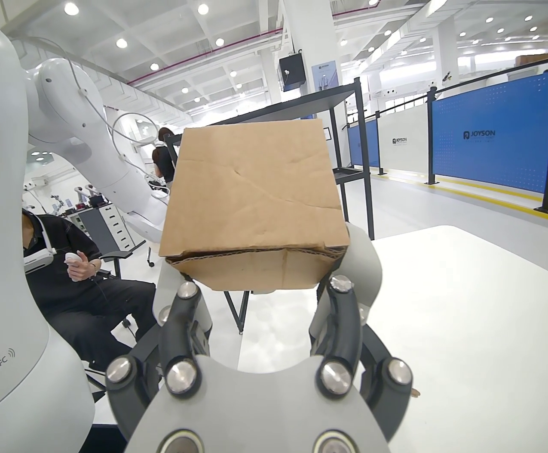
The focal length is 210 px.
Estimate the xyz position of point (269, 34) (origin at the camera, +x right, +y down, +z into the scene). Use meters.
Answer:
(-0.122, -5.041, 5.187)

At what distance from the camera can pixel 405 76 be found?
494.0cm

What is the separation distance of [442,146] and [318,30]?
274.9cm

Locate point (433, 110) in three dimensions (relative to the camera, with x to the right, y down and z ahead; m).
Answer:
(1.962, -1.408, 2.471)

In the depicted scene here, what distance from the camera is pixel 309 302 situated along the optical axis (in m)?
0.443

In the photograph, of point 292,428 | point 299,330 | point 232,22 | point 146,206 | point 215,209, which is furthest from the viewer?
point 232,22

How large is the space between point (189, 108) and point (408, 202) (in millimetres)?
6601

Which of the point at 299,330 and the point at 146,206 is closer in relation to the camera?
the point at 299,330

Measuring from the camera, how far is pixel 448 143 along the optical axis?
2.369m

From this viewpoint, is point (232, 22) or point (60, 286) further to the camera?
point (232, 22)

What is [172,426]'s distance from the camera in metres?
0.050

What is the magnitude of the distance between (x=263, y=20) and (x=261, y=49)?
83.4 centimetres

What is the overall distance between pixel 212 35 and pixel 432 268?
6832 millimetres

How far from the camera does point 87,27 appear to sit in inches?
141.11

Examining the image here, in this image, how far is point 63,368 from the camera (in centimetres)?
26.4

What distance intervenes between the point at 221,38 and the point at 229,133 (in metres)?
7.107

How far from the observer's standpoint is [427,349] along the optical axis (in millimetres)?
301

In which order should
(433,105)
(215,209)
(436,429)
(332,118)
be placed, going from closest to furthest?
(215,209) → (436,429) → (332,118) → (433,105)

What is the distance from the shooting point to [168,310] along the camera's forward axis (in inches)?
3.16

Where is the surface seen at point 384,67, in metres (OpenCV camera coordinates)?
(2.822, -4.059, 5.132)

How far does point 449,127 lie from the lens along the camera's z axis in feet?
7.558

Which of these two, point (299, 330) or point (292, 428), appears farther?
point (299, 330)

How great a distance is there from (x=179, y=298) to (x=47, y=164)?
6.391m
